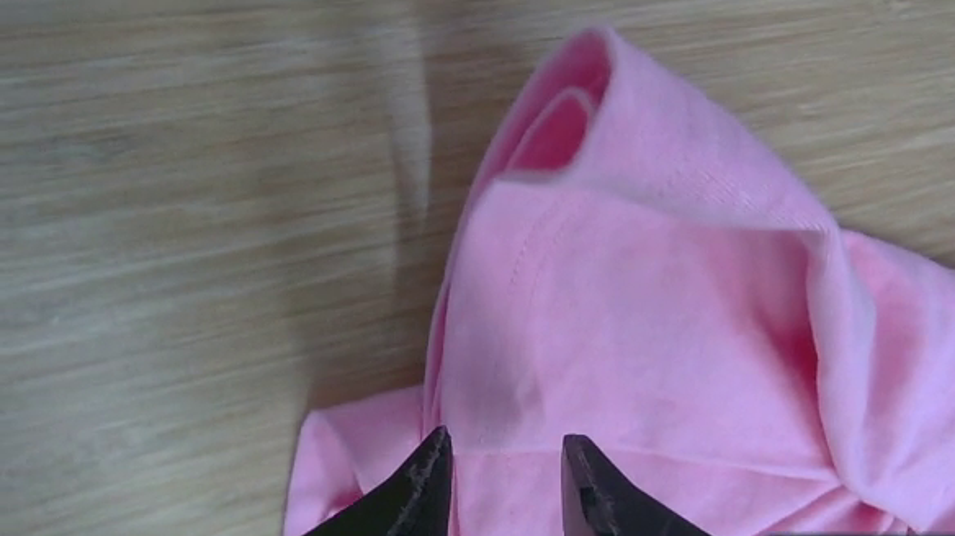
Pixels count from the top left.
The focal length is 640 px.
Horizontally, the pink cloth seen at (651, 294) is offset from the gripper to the right.
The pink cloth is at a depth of 7 inches.
